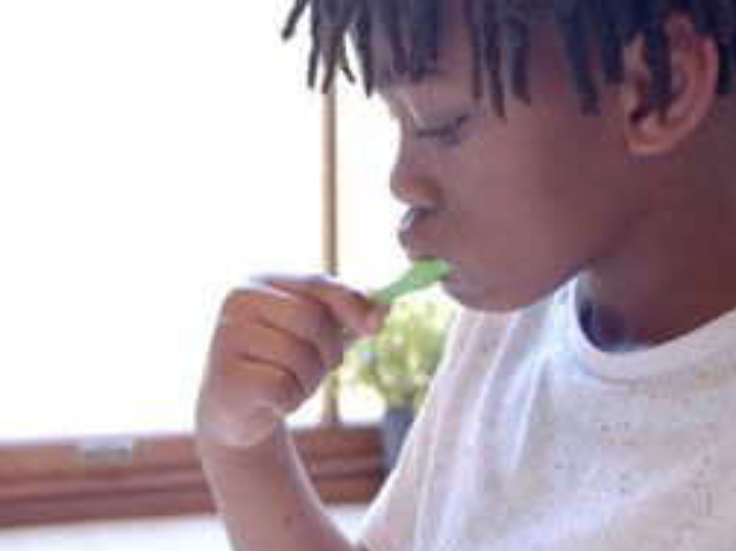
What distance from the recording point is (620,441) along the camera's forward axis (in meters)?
0.59

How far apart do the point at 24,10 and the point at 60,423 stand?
494 millimetres

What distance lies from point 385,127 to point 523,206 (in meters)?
1.04

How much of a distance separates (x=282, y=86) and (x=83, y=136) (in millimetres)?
254

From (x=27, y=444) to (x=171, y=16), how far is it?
54 cm

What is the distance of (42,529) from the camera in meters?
1.48

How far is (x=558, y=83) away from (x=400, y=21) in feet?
0.24

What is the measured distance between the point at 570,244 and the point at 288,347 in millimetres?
150

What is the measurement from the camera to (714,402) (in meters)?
0.57

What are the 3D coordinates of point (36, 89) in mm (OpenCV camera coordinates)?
(-390, -219, 1458)

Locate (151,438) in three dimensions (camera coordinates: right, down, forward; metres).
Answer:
(-0.26, 0.20, 1.52)

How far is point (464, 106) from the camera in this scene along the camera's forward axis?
55cm

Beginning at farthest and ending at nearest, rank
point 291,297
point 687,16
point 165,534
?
point 165,534 > point 291,297 > point 687,16

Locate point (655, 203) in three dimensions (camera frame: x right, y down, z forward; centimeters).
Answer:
(13, -3, 58)

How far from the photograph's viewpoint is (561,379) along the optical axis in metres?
0.64

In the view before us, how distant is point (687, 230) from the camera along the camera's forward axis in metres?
0.59

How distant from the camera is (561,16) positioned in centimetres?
52

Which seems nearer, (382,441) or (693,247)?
(693,247)

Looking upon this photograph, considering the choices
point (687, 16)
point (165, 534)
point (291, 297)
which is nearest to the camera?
point (687, 16)

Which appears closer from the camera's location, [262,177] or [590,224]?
[590,224]

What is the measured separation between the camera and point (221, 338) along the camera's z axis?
0.64 metres

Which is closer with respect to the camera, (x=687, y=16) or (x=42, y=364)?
(x=687, y=16)

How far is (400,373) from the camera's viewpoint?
1.53m
